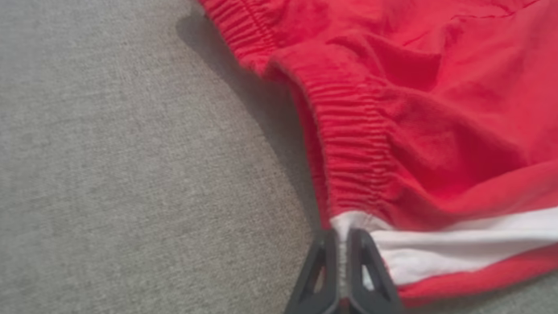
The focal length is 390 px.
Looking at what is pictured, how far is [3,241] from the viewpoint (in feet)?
0.436

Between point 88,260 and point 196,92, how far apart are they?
3.25 inches

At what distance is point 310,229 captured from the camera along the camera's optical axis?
0.139 metres

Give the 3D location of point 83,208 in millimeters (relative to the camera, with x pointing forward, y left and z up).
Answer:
(141, 64, -18)

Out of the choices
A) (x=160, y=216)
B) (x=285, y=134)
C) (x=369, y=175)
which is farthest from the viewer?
(x=285, y=134)

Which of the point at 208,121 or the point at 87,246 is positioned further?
the point at 208,121

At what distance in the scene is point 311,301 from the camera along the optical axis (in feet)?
0.256

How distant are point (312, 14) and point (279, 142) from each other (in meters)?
0.052

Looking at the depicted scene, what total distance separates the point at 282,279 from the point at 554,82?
0.562 ft

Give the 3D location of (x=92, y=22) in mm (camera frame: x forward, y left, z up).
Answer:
(217, 88, 63)

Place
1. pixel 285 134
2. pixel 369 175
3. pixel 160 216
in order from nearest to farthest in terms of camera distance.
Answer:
pixel 369 175
pixel 160 216
pixel 285 134

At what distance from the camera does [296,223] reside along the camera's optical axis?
140 mm

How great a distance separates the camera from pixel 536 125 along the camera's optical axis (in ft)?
0.544

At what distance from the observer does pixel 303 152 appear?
0.526ft

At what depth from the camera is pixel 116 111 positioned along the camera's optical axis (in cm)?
17.2

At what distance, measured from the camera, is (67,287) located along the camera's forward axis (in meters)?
0.124

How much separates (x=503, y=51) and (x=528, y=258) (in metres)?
0.113

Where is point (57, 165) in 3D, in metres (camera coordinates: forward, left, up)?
(0.152, 0.076, -0.004)

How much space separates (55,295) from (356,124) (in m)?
0.102

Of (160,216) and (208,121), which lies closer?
(160,216)

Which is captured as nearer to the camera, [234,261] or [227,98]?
[234,261]

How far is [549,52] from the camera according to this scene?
0.670ft

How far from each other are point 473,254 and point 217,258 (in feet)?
0.280
